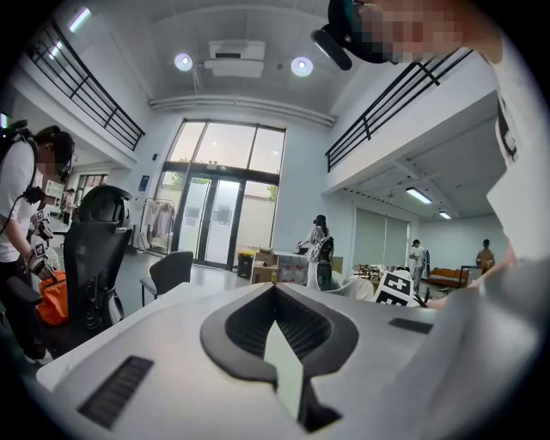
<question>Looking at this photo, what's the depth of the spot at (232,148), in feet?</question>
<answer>It's roughly 11.7 ft from the lens.</answer>
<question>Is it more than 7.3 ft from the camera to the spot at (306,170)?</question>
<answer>Yes.</answer>
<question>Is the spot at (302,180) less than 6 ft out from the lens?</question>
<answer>No.</answer>
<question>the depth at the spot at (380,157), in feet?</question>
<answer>Estimated at 5.3 ft.</answer>
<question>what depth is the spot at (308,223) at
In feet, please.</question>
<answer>11.1 ft from the camera.</answer>
